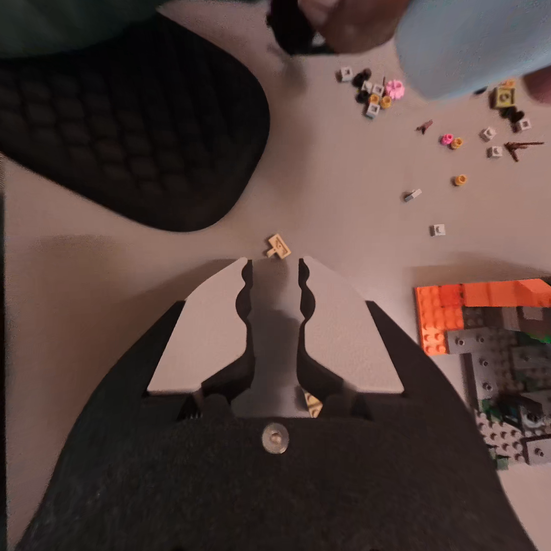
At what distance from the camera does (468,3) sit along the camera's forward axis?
4.8 cm

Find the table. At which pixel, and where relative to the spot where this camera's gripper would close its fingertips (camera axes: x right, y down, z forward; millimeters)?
(328, 184), offset (38, -58, 25)

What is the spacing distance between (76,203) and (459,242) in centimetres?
27.2

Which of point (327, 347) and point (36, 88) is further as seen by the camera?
point (36, 88)

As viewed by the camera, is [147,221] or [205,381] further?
[147,221]

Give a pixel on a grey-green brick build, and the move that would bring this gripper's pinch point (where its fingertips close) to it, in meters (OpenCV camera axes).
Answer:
[506, 372], offset (0.165, 0.078, 0.021)

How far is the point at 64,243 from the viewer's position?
0.489ft

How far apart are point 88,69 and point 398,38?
17.6cm

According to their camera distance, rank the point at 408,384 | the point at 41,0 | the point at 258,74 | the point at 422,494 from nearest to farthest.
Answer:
1. the point at 422,494
2. the point at 408,384
3. the point at 41,0
4. the point at 258,74

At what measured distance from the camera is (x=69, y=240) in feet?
0.49

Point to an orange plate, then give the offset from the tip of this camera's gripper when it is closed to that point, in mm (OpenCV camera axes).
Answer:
[438,316], offset (115, 37, 19)

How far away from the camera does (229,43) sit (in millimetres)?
170

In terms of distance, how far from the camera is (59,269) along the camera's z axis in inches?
5.81

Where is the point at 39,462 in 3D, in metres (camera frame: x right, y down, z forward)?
(-0.141, 0.112, 0.138)

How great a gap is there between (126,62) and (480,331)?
0.961 ft

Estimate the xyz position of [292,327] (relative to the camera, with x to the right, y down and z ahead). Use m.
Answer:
(0.012, 0.036, 0.159)

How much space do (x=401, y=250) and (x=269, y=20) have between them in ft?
0.51

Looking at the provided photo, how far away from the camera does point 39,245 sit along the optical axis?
5.81 inches

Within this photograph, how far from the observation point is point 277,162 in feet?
0.55

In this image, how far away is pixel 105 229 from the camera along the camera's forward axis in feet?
0.50
